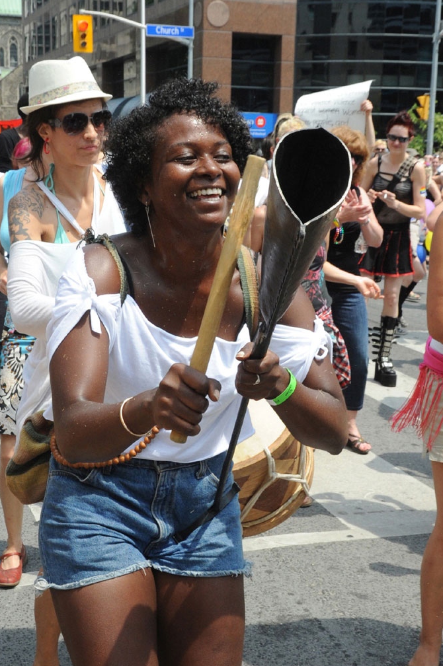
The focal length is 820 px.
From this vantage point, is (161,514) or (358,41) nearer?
(161,514)

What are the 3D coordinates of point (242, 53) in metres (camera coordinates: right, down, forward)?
(1.03, -13.41, 38.93)

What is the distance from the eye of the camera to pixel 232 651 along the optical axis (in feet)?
6.56

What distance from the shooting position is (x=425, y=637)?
119 inches

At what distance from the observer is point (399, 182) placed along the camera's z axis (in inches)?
308

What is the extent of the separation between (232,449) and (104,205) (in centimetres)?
147

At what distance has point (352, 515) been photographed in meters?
4.70

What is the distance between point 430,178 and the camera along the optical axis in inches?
504

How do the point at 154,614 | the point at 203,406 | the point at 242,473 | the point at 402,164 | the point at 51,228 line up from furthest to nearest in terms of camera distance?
the point at 402,164, the point at 51,228, the point at 242,473, the point at 154,614, the point at 203,406

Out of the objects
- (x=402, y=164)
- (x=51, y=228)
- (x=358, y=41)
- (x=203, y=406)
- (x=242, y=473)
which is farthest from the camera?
(x=358, y=41)

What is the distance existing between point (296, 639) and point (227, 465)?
169 centimetres

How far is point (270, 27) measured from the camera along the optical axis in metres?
38.3

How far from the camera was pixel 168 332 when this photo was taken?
2.08 metres

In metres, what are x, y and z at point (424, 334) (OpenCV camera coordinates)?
(2.40, 0.02, 9.67)

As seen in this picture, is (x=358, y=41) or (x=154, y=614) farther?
(x=358, y=41)

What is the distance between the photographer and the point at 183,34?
24455 mm

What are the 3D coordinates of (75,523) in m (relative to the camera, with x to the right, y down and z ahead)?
(-0.35, 0.46, 1.97)

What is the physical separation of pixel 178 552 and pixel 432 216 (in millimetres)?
2807

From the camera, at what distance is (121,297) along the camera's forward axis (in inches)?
79.5

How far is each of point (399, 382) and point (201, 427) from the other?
18.9 feet

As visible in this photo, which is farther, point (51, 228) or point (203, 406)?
point (51, 228)

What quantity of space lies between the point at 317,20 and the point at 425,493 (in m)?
36.9

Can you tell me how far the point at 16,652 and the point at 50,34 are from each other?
6744 centimetres
